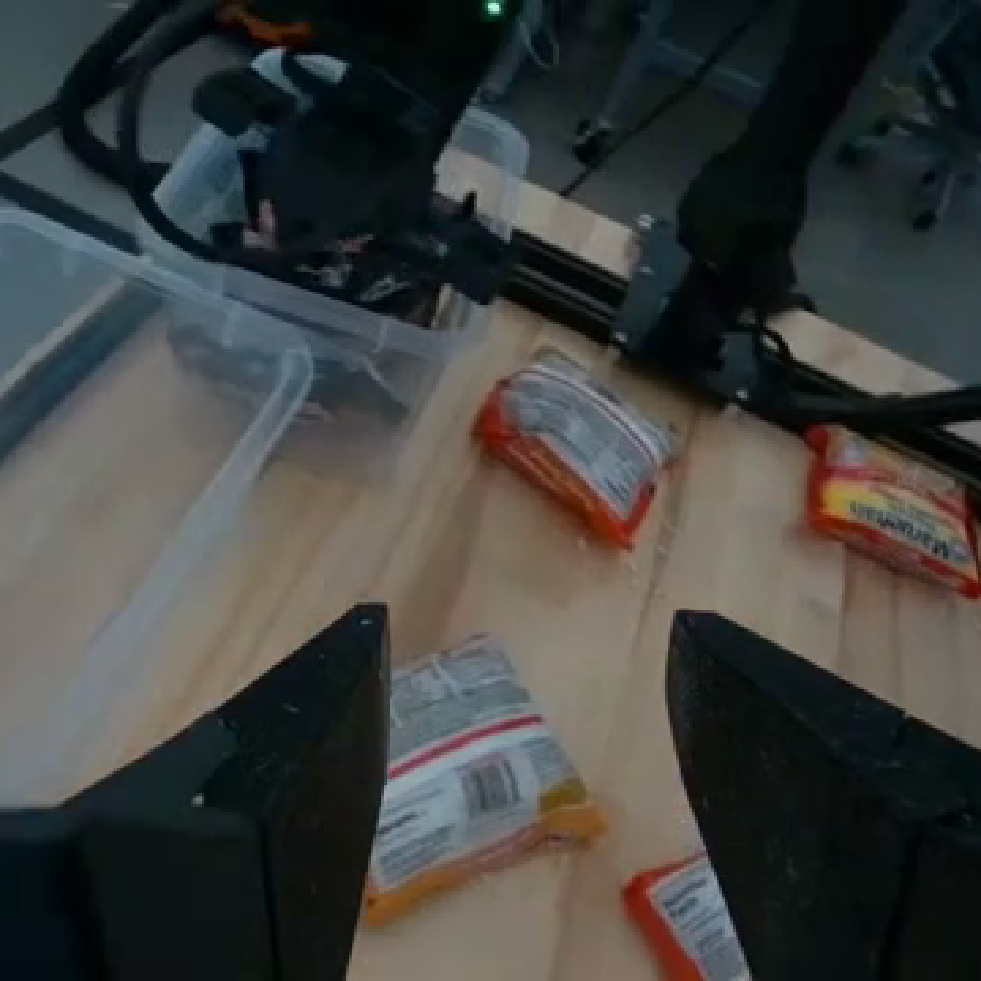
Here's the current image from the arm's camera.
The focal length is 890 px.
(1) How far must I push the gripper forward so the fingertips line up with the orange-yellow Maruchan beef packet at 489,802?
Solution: Approximately 24.7 centimetres.
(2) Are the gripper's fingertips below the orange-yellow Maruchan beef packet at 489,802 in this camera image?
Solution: No.
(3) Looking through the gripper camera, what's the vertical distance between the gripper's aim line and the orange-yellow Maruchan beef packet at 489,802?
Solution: 22.2 centimetres down.
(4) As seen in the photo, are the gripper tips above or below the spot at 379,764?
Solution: Above.
